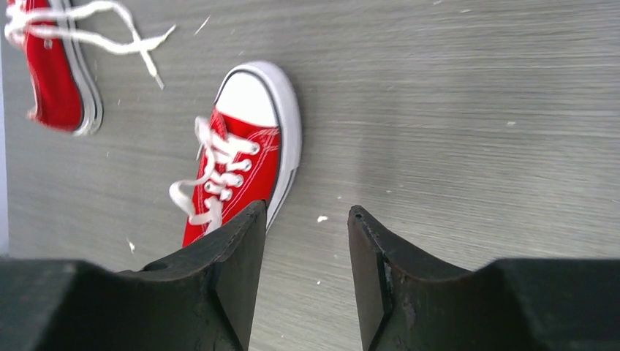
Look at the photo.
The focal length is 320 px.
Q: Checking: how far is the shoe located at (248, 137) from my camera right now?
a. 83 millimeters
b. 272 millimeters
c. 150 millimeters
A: b
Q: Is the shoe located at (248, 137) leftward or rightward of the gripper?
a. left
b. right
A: a
